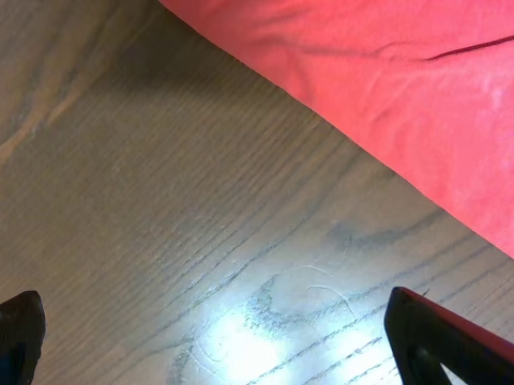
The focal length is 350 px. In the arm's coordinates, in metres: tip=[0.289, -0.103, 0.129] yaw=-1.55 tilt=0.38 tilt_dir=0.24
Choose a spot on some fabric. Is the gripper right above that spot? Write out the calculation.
Fabric: at (425, 74)
Going straight down, the gripper lands at: (231, 231)
Offset right in the image ≈ 0.118 m
Offset up in the image ≈ 0.100 m
Image right, in the arm's axes = (cos(yaw), sin(yaw)) = (cos(-1.55), sin(-1.55)) = (0.021, -1.000)
Image up, in the arm's axes = (-sin(yaw), cos(yaw)) = (1.000, 0.021)
Move = offset right × image right + offset up × image up = 0.118 × (0.021, -1.000) + 0.100 × (1.000, 0.021) = (0.102, -0.116) m
Target = tip + move = (0.289, -0.103) + (0.102, -0.116) = (0.391, -0.219) m
Distance to move = √(0.102² + (-0.116)²) = 0.154 m
Lined up (within 0.02 m)? 0.154 ≥ 0.02, so no
